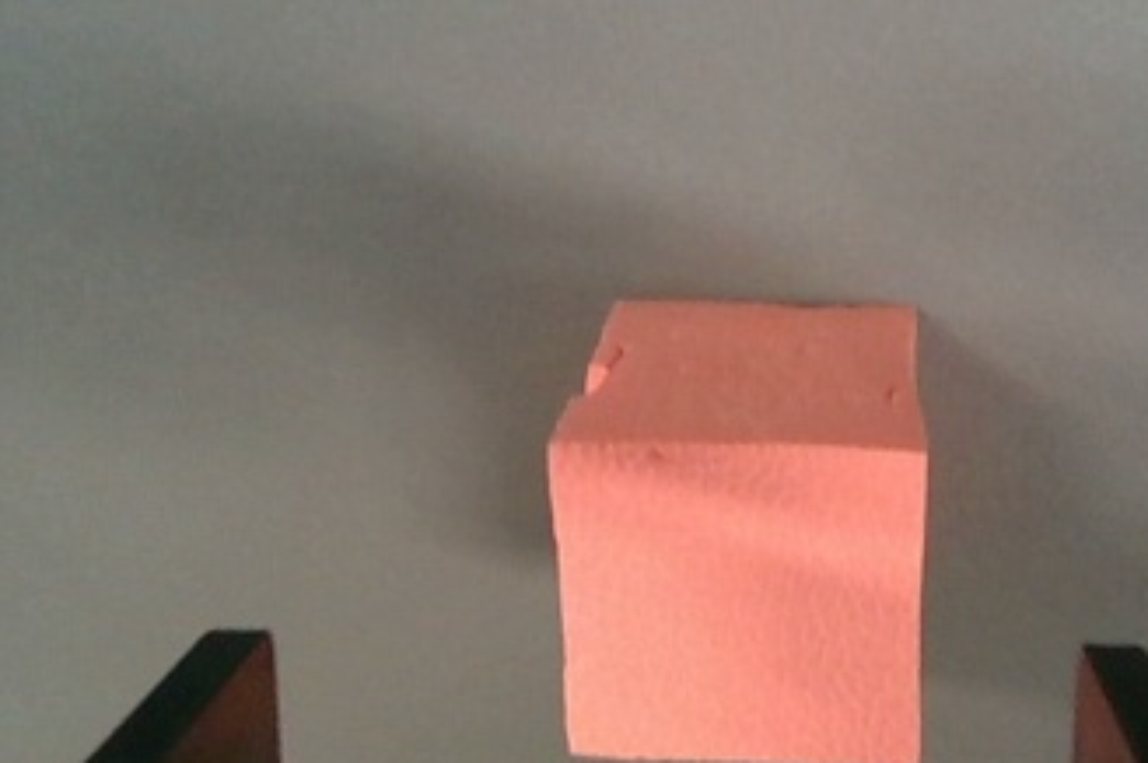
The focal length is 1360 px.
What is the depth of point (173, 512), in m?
0.291
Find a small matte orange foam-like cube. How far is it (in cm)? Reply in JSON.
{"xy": [743, 537], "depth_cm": 21.2}
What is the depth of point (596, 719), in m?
0.223
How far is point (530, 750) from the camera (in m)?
0.298
